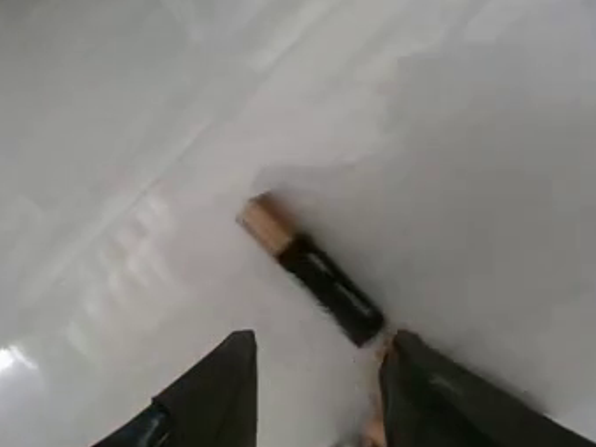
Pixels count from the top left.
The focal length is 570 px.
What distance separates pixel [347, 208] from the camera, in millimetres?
Approx. 146 millimetres

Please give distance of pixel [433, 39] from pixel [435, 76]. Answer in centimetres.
Approx. 0.8 centimetres

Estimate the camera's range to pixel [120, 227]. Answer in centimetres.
Approx. 16.3 centimetres

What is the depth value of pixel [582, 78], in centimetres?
Approx. 12.9 centimetres

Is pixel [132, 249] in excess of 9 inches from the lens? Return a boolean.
False

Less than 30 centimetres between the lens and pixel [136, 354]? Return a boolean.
True

